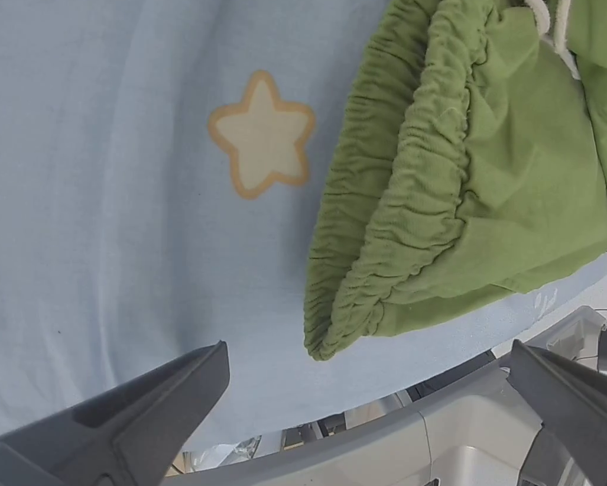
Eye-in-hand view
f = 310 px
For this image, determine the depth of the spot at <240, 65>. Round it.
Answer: About 8 centimeters
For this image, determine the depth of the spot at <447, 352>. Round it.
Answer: About 18 centimeters
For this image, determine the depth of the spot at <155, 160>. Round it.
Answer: About 8 centimeters
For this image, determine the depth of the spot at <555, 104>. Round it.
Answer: About 12 centimeters
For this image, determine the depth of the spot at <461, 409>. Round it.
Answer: About 22 centimeters
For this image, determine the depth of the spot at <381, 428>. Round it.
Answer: About 20 centimeters
